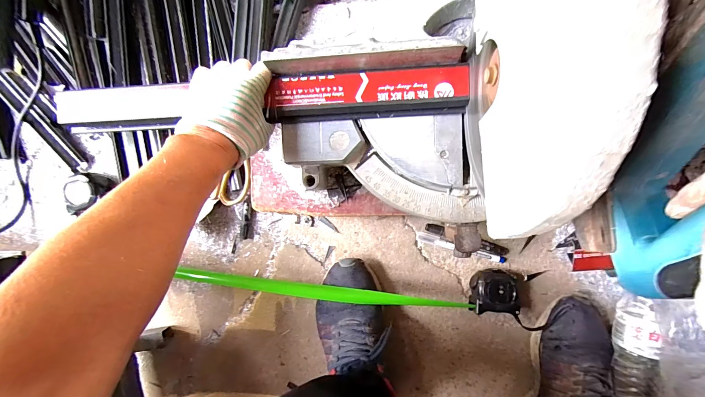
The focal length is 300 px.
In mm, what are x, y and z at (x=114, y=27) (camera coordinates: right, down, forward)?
(-355, -255, 451)

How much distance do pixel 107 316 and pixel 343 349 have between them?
12.62 inches

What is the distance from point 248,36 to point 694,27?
0.457m

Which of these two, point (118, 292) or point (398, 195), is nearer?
point (118, 292)

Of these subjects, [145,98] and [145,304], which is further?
[145,98]

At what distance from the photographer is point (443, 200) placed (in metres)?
0.406

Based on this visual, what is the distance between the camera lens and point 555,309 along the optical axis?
0.468 m

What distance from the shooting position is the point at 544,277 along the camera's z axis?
0.494m

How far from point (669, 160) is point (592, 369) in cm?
36.4

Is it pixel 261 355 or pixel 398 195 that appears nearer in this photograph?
pixel 398 195

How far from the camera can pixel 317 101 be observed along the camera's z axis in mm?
374

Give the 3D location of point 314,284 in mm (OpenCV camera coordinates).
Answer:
(-65, 147, 514)

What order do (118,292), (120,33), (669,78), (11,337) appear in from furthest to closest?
(120,33)
(118,292)
(669,78)
(11,337)

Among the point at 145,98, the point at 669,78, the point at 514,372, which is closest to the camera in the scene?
the point at 669,78

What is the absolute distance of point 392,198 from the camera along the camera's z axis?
413 millimetres

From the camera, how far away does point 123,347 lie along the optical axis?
0.695 feet

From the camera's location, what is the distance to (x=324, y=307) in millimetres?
486

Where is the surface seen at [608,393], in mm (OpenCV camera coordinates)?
(357, 271, 421)

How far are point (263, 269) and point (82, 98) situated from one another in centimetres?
34.9

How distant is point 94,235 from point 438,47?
0.349 meters

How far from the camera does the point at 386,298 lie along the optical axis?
51.0 centimetres

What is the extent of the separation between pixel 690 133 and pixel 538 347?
0.406m

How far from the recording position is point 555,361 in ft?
1.473
